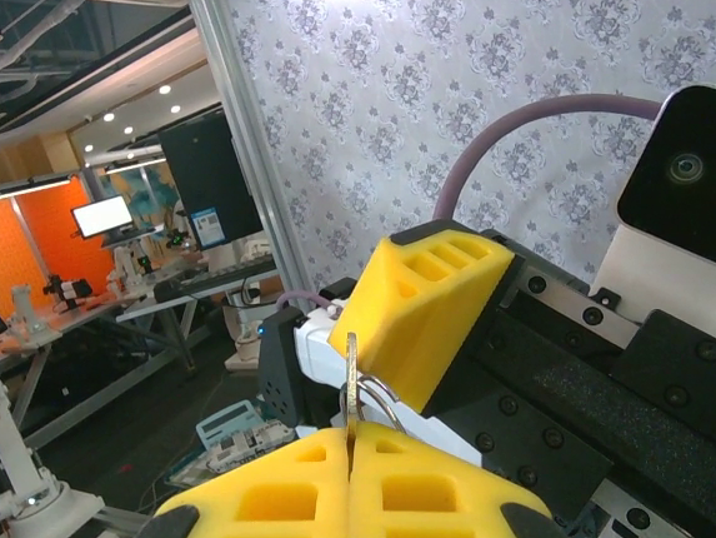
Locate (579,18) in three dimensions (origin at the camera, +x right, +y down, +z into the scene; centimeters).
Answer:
(24.1, -27.3, 53.2)

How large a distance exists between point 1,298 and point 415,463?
390.8cm

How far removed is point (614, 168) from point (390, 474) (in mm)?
593

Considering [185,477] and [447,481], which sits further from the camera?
[185,477]

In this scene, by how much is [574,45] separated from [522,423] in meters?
0.522

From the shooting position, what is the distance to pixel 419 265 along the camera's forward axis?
0.129m

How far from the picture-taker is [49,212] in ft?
11.255

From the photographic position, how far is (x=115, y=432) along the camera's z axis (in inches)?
113.41

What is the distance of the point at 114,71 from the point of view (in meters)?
4.470

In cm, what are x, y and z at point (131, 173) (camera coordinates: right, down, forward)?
(-201.6, -85.3, 426.4)

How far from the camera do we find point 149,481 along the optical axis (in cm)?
230.9

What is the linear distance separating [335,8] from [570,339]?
616 mm

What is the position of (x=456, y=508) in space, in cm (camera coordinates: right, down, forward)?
(1.3, 3.3, 6.7)

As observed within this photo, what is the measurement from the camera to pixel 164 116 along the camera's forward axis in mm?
4948

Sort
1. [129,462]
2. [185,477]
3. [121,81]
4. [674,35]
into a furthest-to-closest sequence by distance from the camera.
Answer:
1. [121,81]
2. [129,462]
3. [185,477]
4. [674,35]

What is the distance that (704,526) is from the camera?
137mm

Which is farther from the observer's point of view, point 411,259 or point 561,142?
point 561,142

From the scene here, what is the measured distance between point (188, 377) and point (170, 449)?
0.917 metres

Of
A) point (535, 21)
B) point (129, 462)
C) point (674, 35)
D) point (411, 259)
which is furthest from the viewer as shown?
point (129, 462)

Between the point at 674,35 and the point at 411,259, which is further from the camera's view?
the point at 674,35

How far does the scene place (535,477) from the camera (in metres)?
0.155

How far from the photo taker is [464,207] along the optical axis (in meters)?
0.661

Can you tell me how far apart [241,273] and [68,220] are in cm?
322.0
